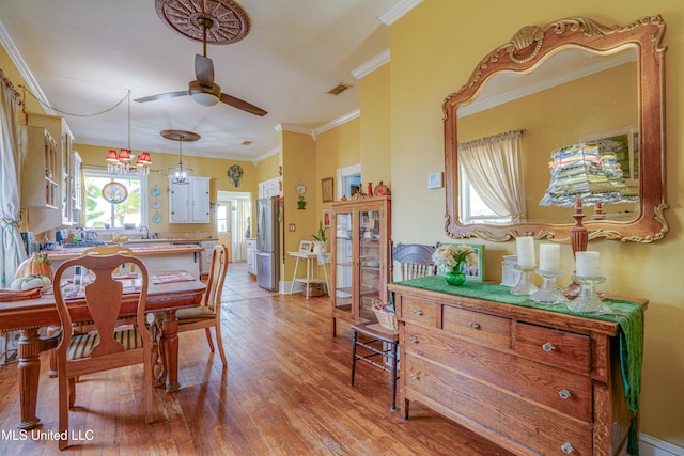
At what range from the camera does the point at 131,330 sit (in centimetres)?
225

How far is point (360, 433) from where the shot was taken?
1.90m

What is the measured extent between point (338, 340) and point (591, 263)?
261 centimetres

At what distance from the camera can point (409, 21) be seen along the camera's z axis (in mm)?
2727

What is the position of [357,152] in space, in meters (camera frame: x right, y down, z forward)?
(0.25, -1.21, 5.05)

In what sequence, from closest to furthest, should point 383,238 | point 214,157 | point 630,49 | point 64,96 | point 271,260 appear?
point 630,49 < point 383,238 < point 64,96 < point 271,260 < point 214,157

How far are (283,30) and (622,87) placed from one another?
8.72 feet

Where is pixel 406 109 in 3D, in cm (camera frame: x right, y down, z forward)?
(56, -103, 277)

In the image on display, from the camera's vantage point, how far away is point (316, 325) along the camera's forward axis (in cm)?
398

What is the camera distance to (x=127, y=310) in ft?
6.94

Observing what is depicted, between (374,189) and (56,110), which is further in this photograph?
(56,110)

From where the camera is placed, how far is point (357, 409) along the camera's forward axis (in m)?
2.14

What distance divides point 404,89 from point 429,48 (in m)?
0.36

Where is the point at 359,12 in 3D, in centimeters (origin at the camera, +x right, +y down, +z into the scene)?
(15, -188, 277)

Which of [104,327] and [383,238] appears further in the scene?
[383,238]

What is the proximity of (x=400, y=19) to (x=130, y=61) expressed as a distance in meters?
2.91

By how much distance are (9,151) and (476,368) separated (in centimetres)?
419

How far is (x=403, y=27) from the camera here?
2795mm

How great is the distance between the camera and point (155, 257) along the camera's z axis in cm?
441

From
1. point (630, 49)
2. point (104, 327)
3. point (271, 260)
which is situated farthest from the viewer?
point (271, 260)

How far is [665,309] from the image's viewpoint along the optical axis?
59.1 inches

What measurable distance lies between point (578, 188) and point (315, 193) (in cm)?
492

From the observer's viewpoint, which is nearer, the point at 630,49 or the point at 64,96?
the point at 630,49
